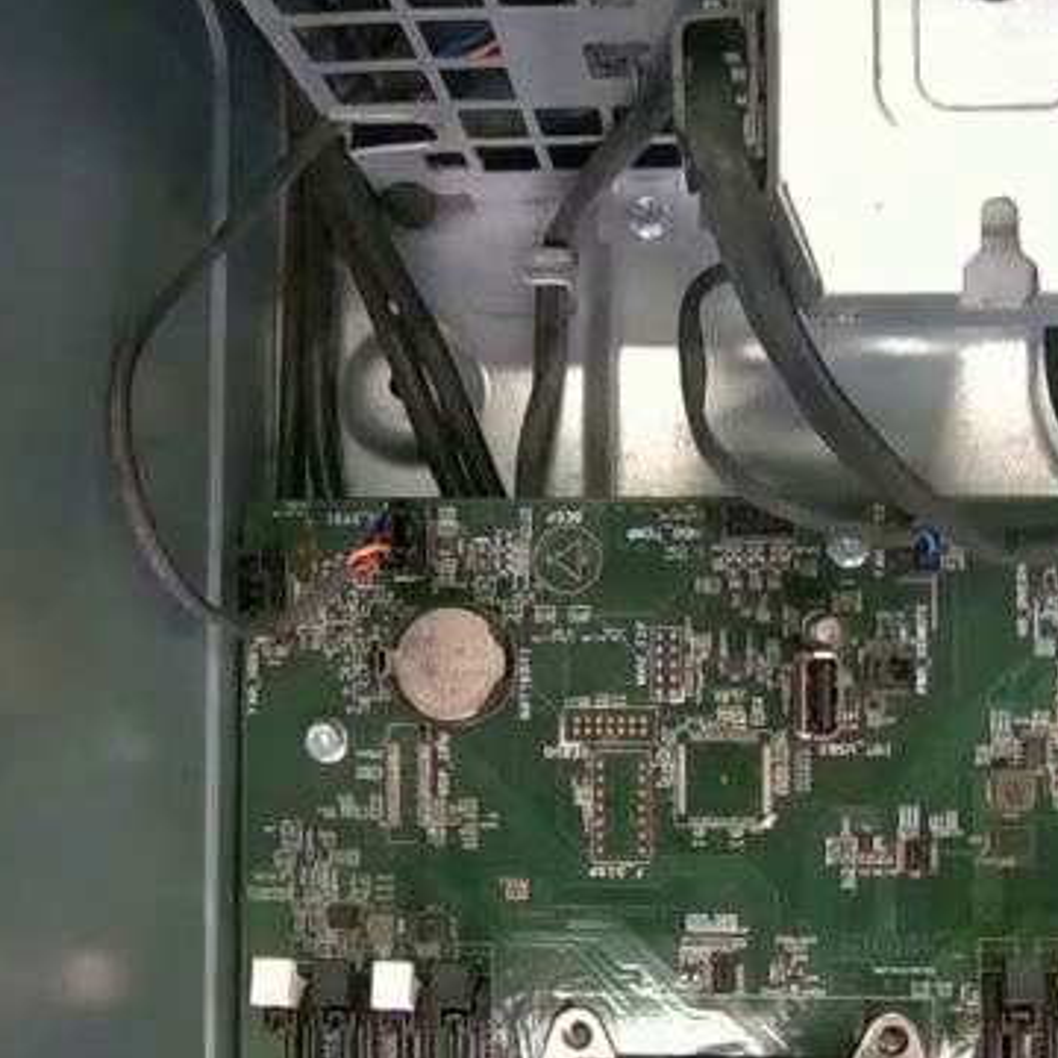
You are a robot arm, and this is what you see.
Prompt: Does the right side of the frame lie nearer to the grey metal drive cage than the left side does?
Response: yes

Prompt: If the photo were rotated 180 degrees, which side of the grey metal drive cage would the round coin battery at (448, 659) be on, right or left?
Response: right

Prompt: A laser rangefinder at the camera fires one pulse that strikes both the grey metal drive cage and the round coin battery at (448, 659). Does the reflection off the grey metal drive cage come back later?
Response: no

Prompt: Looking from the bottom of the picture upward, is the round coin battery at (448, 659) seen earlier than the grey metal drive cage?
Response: yes

